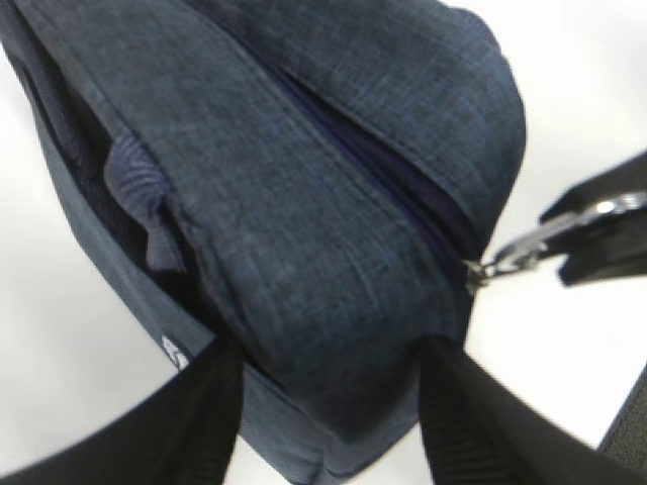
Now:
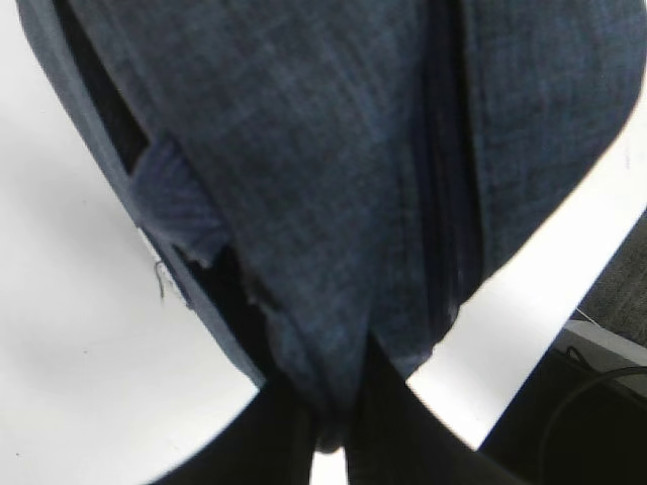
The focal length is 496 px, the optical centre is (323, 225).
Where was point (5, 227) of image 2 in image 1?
[59, 377]
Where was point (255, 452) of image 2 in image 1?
on the gripper
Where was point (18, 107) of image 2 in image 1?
[88, 272]
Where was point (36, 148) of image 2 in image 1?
[97, 307]
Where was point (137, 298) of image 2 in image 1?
hidden
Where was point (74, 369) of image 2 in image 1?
out of view
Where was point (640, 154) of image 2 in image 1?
[620, 335]
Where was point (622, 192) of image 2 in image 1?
[607, 370]
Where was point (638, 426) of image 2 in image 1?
out of view
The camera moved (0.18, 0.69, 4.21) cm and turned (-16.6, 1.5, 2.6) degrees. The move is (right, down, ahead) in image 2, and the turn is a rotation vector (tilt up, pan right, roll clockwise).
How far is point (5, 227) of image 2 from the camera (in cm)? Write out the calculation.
Same point in image 1: (59, 377)
Lens distortion: small
Corrected for the turn = (59, 377) rotated by (16.6, -1.5, -2.6) degrees = (59, 241)
Parallax in x = 59 − 5 = 54 px
Pixels from centre = 59 − 323 = -264 px
Depth = (focal length × move right − pixels from centre × move ahead) / parallax = (496 × 0.18 − (-264) × 4.21) / 54 = (89.28 − (-1111.44)) / 54 = 1200.72 / 54 = 22.2 cm
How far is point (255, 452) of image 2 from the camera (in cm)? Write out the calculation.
Same point in image 1: it moves with the camera, so can't triangulate
Estimated depth ≈ 6.9 cm
